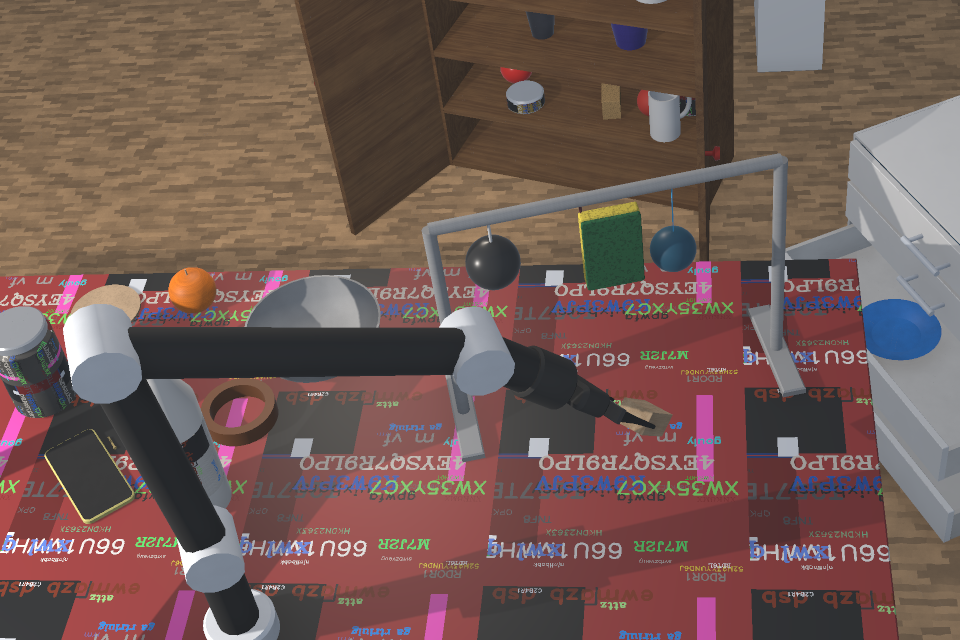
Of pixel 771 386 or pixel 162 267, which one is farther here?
pixel 162 267

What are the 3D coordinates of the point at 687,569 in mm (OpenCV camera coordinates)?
(245, 294, 1766)

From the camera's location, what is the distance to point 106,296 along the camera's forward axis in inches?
87.69

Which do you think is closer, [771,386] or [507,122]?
[771,386]

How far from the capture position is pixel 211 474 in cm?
186.7

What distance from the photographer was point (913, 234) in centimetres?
256.3

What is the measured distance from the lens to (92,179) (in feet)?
11.904

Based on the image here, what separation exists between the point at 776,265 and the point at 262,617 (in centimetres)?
75.9

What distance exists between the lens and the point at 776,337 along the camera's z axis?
1958mm

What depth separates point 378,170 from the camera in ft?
10.892

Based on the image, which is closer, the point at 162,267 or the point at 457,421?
the point at 457,421

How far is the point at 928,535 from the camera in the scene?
261.4 cm

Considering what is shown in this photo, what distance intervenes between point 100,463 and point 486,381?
66.2 centimetres

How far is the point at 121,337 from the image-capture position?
1408 millimetres

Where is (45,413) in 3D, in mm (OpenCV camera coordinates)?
(-597, 129, 2059)

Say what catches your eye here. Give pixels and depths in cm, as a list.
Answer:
- sponge (612,245): 177.9 cm
- phone (89,476): 197.3 cm

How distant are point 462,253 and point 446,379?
1283mm

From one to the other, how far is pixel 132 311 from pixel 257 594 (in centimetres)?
59.5
